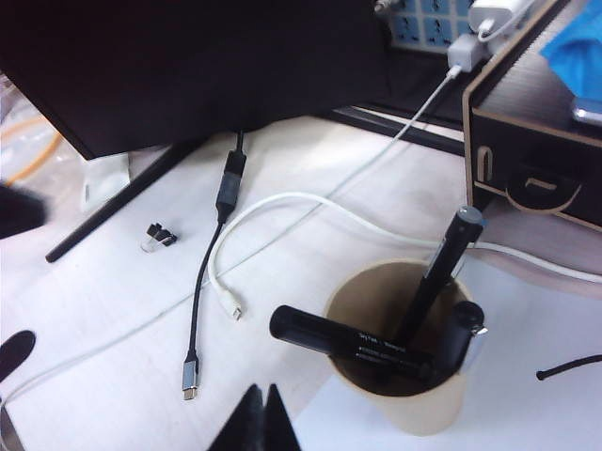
Which would the camera see as farther away: the spot at pixel [229, 124] or the spot at pixel [409, 437]?

The spot at pixel [229, 124].

Give the pixel coordinates of a marker. Not visible? Then just say None.

[354, 339]

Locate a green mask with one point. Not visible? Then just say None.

None

